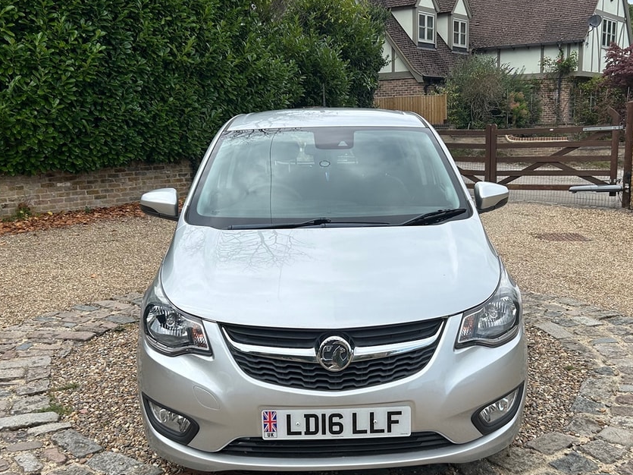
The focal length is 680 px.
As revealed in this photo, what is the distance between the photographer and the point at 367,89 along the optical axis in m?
16.7

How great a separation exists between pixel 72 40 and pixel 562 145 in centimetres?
888

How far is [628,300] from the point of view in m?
6.20

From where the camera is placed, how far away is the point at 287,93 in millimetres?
13469

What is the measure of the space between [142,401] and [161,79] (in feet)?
30.2

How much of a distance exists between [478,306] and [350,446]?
80cm

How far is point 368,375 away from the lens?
2.67 m

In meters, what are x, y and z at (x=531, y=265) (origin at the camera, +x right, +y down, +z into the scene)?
(2.50, 0.33, 7.78)

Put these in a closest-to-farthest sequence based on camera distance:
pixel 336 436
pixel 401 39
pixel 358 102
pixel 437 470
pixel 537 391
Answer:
1. pixel 336 436
2. pixel 437 470
3. pixel 537 391
4. pixel 358 102
5. pixel 401 39

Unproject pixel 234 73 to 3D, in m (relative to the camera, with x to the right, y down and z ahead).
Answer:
(-1.45, -2.91, 12.36)

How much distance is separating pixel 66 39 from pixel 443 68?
22808mm

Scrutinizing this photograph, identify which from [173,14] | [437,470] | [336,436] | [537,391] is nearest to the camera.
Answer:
[336,436]

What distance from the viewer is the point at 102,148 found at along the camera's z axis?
35.8 feet

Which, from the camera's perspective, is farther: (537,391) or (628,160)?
(628,160)

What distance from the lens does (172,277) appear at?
10.4 ft

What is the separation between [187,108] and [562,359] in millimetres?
8823

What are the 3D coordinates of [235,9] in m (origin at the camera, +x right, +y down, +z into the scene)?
(-1.43, -4.03, 12.37)

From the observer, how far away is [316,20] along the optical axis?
51.7 feet

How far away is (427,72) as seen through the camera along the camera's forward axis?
29523 mm

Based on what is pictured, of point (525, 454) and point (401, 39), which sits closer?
point (525, 454)

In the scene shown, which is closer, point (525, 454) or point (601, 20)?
point (525, 454)

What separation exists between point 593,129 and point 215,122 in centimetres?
678

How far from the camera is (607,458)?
326 cm
